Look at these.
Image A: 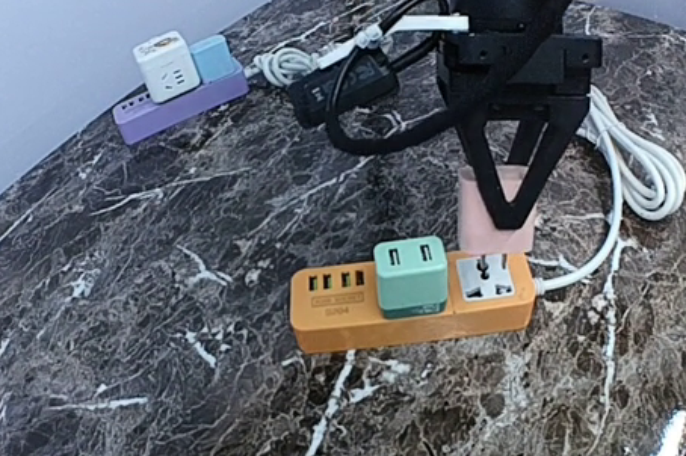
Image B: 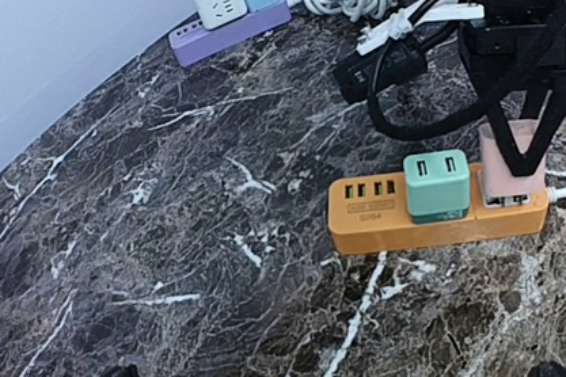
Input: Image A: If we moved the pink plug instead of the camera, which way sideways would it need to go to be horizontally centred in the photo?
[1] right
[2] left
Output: [2] left
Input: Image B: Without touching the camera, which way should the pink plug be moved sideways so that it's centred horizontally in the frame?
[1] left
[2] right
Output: [1] left
